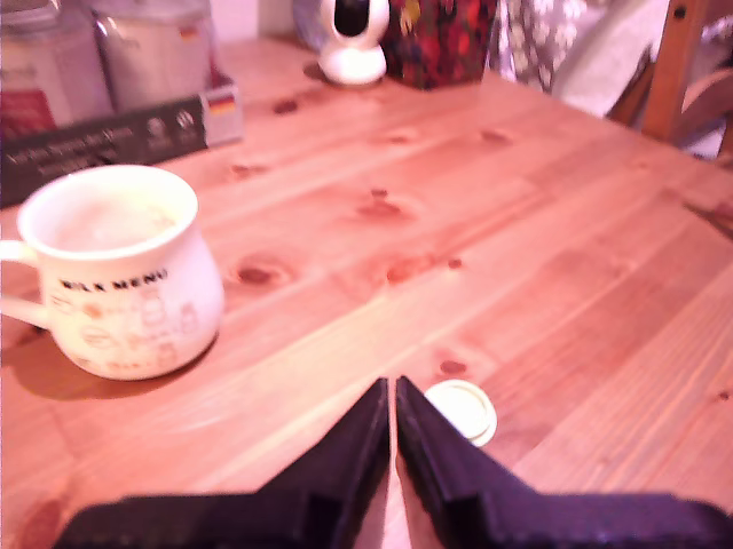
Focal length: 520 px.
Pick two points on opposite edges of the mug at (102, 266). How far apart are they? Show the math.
True size: about 11.6 cm
Edge pixels: (75, 172), (136, 380)
Size in pixels = sqrt((136 - 75)^2 + (380 - 172)^2) = 217 px
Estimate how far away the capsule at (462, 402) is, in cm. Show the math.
True size: about 3.3 cm
Edge pixels: (443, 382), (493, 434)
Size in pixels = sqrt((493 - 443)^2 + (434 - 382)^2) = 72 px
Depth = focal length * true size / size in pixels = 520 * 3.3 / 72 = 23.8 cm
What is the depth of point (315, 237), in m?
0.407
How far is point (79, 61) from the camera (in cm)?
39.7
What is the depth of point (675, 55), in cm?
54.9
